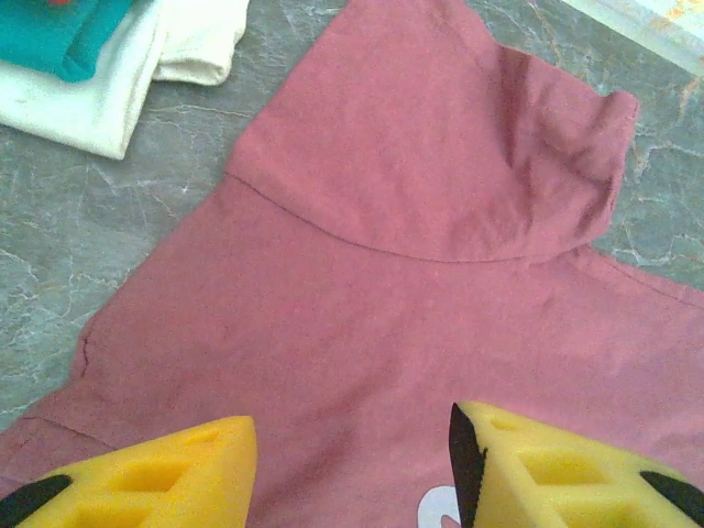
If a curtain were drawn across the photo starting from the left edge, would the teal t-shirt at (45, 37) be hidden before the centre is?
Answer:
Yes
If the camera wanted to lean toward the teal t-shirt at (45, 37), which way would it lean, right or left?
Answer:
Left
